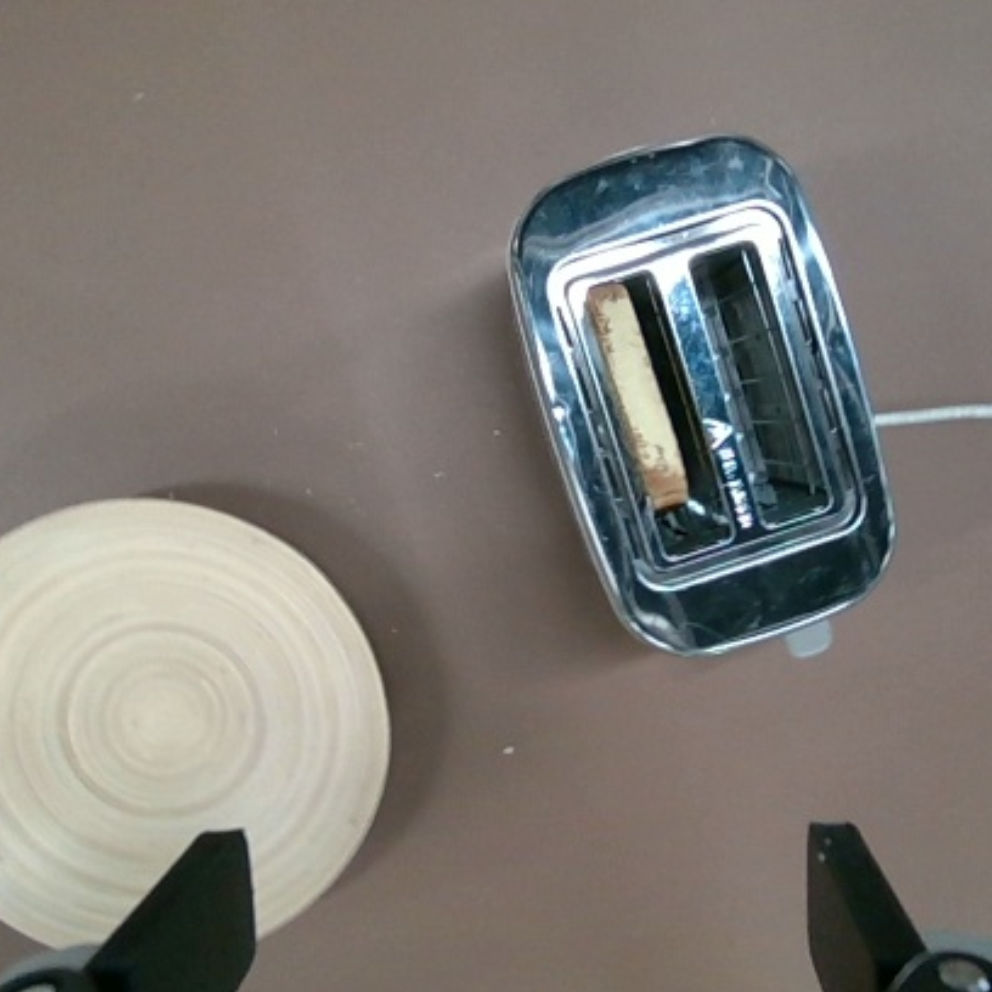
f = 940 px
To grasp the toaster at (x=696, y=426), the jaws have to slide right.
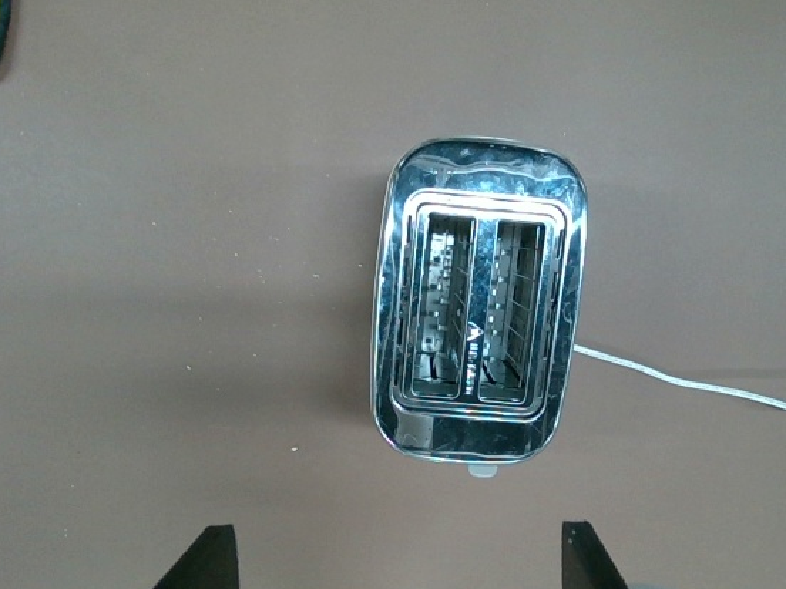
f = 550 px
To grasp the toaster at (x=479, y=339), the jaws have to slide right.
